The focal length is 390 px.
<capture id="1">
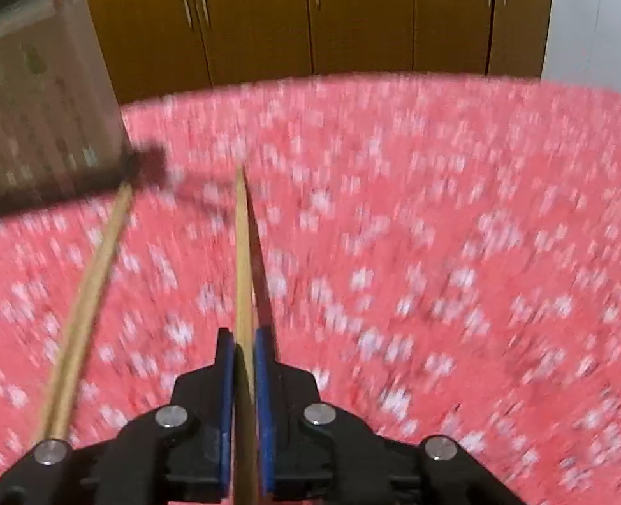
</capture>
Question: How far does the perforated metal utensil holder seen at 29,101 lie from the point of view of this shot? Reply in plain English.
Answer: Depth: 7.5 inches.

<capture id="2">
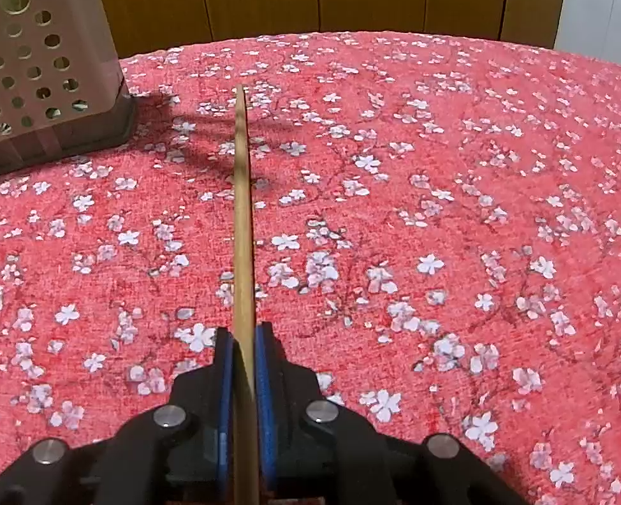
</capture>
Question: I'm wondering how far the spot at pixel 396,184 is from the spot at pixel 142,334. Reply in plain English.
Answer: About 5.1 inches.

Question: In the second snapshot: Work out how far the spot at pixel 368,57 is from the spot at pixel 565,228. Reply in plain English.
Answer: approx 7.6 inches

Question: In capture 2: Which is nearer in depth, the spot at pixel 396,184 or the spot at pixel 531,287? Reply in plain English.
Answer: Should be the spot at pixel 531,287.

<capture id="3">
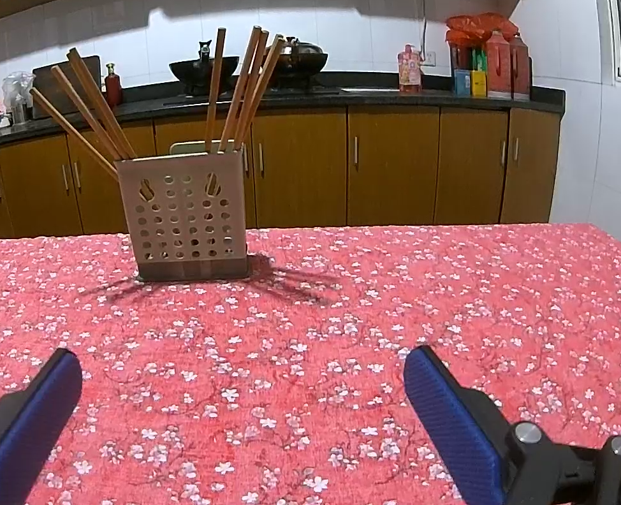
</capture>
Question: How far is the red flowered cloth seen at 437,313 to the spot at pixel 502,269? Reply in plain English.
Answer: I get 6.2 inches.

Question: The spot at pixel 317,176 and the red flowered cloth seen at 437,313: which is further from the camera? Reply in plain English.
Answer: The spot at pixel 317,176 is further away.

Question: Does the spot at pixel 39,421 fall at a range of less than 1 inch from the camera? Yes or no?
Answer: no

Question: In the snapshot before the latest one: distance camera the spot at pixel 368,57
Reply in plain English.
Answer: Somewhere near 10.8 inches.

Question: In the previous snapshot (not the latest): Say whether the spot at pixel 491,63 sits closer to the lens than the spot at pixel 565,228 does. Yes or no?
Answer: no

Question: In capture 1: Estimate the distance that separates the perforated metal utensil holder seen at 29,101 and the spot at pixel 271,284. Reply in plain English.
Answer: Around 7.6 inches.

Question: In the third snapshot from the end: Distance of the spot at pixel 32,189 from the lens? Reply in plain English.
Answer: About 9.4 inches.

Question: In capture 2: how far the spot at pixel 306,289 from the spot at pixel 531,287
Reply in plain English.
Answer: I'd say 3.8 inches.

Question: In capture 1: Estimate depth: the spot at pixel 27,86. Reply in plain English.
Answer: Estimated at 7.1 inches.

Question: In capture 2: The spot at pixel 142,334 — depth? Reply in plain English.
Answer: I'd say 5.2 inches.

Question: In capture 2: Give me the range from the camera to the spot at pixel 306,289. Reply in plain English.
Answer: Approximately 5.7 inches.

